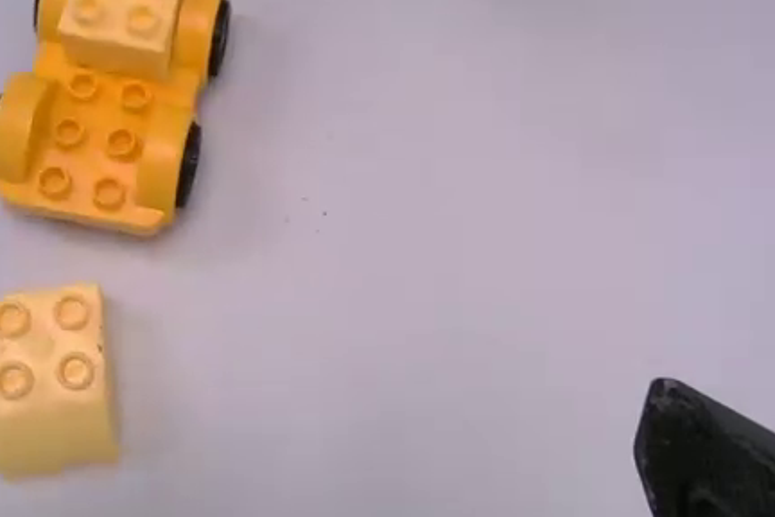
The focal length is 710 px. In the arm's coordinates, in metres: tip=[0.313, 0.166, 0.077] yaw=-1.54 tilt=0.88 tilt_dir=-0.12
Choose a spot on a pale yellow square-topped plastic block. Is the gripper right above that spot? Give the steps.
Pale yellow square-topped plastic block: pixel (49, 413)
Spot straight below the gripper: (228, 452)
Gap right in the picture ~ -0.049 m
Gap up in the picture ~ 0.009 m
Picture right, in the arm's axes = (cos(yaw), sin(yaw)) = (cos(-1.54), sin(-1.54)) = (0.031, -1.000)
Picture up, in the arm's axes = (-sin(yaw), cos(yaw)) = (1.000, 0.031)
Move = gap right * picture right + gap up * picture up = -0.049 * (0.031, -1.000) + 0.009 * (1.000, 0.031) = (0.007, 0.049) m
New position = tip + move = (0.313, 0.166) + (0.007, 0.049) = (0.320, 0.215) m
Length of the move = sqrt(0.007**2 + 0.049**2) = 0.049 m
Lined up (within 0.02 m)? 0.049 >= 0.02, so no
